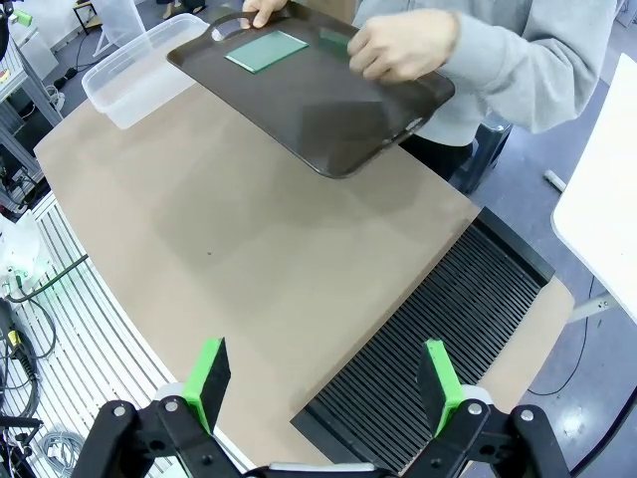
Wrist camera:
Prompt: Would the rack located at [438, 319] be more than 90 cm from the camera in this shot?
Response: no

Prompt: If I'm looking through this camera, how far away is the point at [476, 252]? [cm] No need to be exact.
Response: 58 cm

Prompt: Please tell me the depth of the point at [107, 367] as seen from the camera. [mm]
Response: 656 mm

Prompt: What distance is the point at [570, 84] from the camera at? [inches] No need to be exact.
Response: 15 in

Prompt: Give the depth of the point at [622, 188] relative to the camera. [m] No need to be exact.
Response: 0.66 m

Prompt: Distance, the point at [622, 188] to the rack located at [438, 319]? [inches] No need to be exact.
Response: 25 in

